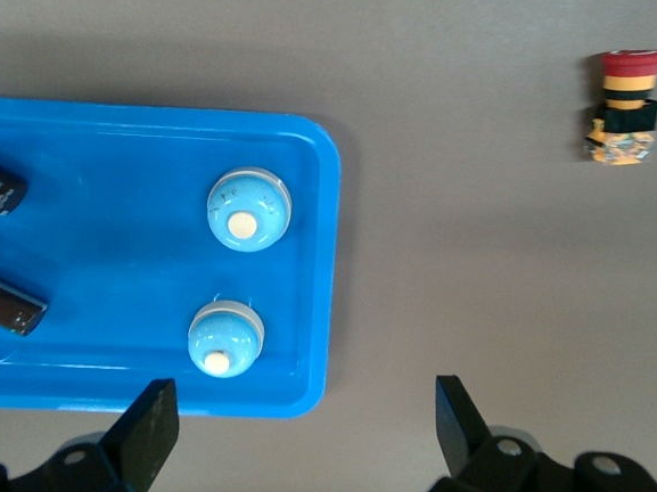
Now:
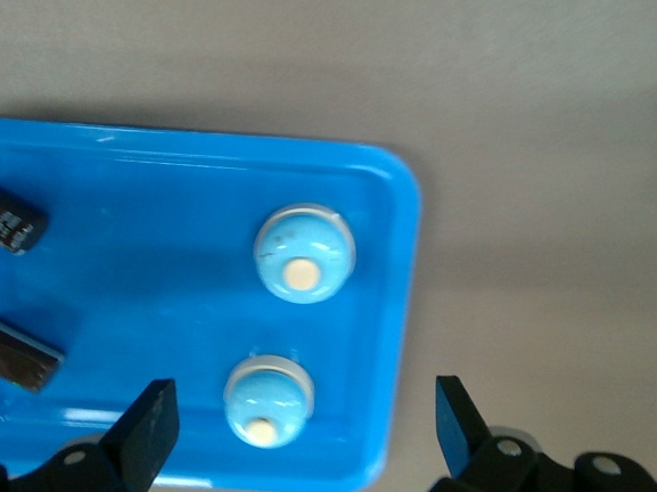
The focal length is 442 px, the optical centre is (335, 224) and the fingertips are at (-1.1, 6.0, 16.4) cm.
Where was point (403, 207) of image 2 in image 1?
[327, 169]
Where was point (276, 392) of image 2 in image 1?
[230, 329]
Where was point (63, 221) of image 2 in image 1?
[40, 187]
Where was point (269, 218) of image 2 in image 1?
[218, 179]
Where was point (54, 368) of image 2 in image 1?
[38, 315]
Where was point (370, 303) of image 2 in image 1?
[306, 252]
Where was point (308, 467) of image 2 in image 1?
[259, 395]
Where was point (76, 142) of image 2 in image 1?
[49, 117]
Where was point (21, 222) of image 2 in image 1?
[3, 186]
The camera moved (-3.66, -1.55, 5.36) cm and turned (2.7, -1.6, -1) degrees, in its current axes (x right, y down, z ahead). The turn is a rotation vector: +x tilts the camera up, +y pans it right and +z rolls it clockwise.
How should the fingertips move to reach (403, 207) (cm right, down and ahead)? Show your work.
In image 1: (327, 169)
Lens distortion: small
Without the rotation = (327, 169) rotated by (-2.7, 1.6, 1) degrees = (340, 190)
Disparity in x = 340 - 403 = -63 px
Pixels from centre = 340 - 335 = 5 px
Depth = (focal length * move right - pixels from centre * move ahead) / disparity = (442 * (-3.66) - 5 * 5.36) / (-63) = (-1617.72 - 26.8) / (-63) = -1644.52 / (-63) = 26.1 cm
Right of the camera = (x - centre x) * depth / focal length = (403 - 335) * 26.1 / 442 = 4.0 cm
Down from the camera = (y - centre y) * depth / focal length = (207 - 224) * 26.1 / 442 = -1.0 cm
From the fingertips = (right, down, depth) - fingertips = (4.0, -1.0, 26.1) - (-1.1, 6.0, 16.4) = (5.1, -7.0, 9.7) cm
Between the fingers? no
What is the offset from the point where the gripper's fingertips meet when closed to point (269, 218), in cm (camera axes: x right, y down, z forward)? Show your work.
In image 1: (218, 179)
Lens distortion: small
Without the rotation = (218, 179) rotated by (-2.7, 1.6, 1) degrees = (232, 198)
Disparity in x = 232 - 269 = -37 px
Pixels from centre = 232 - 335 = -103 px
Depth = (focal length * move right - pixels from centre * move ahead) / disparity = (442 * (-3.66) - (-103) * 5.36) / (-37) = (-1617.72 - (-552.08)) / (-37) = -1065.64 / (-37) = 28.8 cm
Right of the camera = (x - centre x) * depth / focal length = (269 - 335) * 28.8 / 442 = -4.3 cm
Down from the camera = (y - centre y) * depth / focal length = (218 - 224) * 28.8 / 442 = -0.4 cm
From the fingertips = (right, down, depth) - fingertips = (-4.3, -0.4, 28.8) - (-1.1, 6.0, 16.4) = (-3.2, -6.4, 12.4) cm
Between the fingers? no
